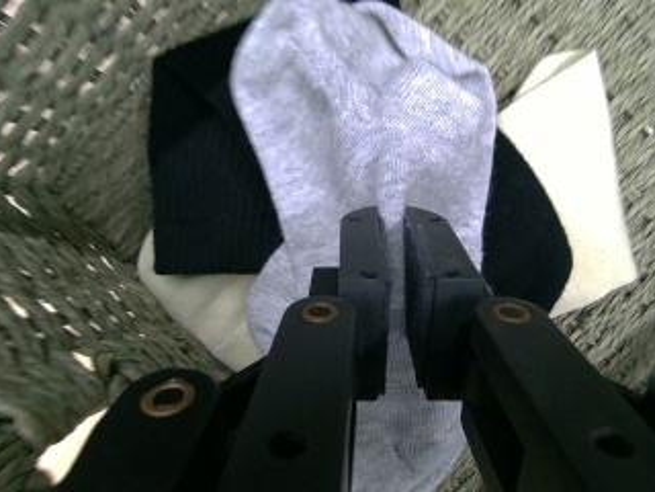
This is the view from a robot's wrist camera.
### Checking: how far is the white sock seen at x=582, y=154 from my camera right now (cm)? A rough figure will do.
15 cm.

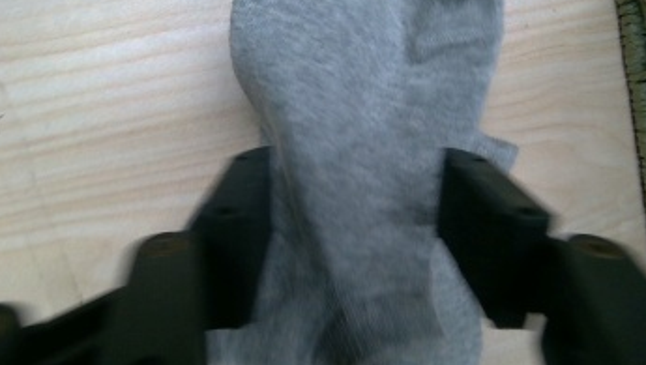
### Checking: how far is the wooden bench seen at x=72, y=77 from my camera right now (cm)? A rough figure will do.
12 cm.

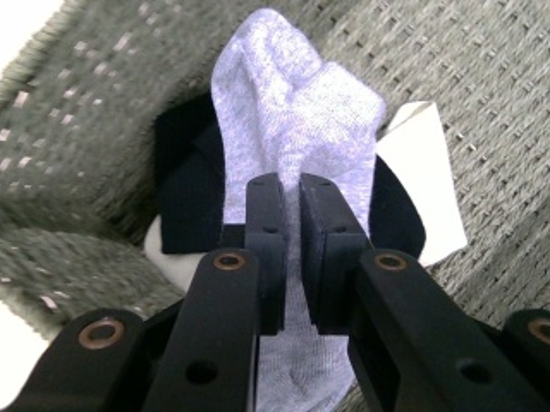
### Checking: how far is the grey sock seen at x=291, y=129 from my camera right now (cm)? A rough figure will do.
12 cm.

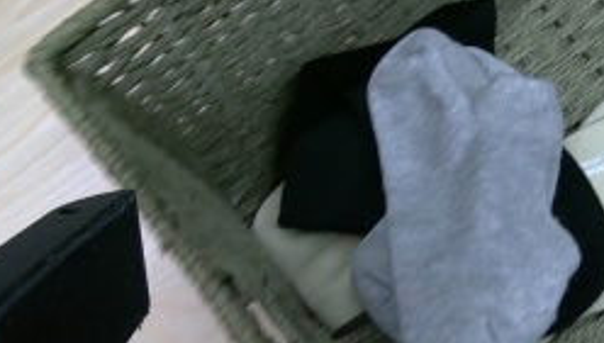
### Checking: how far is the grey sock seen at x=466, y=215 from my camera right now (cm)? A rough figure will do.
17 cm.

